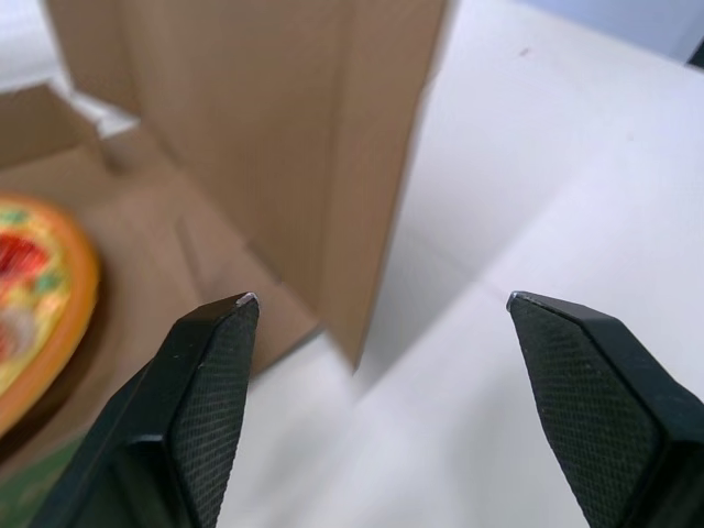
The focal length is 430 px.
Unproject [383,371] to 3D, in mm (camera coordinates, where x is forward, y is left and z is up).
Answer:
(207, -15, -51)

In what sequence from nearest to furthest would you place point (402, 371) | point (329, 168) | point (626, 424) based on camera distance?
point (626, 424), point (329, 168), point (402, 371)

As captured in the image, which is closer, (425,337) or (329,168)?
(329,168)

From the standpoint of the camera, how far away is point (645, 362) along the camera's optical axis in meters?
0.067

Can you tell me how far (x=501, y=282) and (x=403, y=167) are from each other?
15.9cm

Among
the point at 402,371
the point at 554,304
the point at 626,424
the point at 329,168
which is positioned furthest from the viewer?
the point at 402,371

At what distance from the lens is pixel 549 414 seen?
86 millimetres

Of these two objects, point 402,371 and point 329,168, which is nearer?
point 329,168

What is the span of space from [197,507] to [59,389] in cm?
16.7

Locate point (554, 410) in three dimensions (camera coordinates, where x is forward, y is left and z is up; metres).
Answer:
(0.083, -0.040, -0.029)

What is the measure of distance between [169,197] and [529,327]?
0.771 feet

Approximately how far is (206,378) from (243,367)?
0.94 inches

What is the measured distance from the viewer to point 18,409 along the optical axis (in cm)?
16.6

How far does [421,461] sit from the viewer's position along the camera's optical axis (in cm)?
17.9

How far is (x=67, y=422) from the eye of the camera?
183mm

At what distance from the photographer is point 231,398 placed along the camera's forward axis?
0.265 feet

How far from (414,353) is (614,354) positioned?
149 millimetres

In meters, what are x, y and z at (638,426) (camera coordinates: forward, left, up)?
(0.060, -0.041, -0.023)

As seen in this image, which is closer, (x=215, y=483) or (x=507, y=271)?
(x=215, y=483)

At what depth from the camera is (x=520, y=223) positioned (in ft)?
0.919

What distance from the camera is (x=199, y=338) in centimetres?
7.3

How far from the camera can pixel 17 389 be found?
0.170 meters

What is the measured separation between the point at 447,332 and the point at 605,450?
0.513 ft
